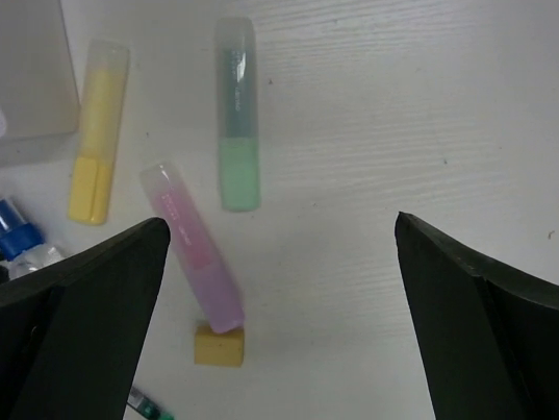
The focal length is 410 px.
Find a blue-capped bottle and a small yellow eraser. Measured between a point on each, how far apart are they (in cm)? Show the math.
Blue-capped bottle: pixel (24, 247), depth ≈ 25.9 cm
Small yellow eraser: pixel (218, 349), depth ≈ 27.8 cm
Difference in the image plane ≈ 14.0 cm
Depth difference = 27.8 - 25.9 = 1.9 cm
Straight-line distance = sqrt(difference in the image plane^2 + depth difference^2) = sqrt(14.0^2 + 1.9^2) = 14.1 cm
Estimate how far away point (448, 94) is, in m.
0.268
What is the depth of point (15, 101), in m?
0.206
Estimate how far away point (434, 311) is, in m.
0.108
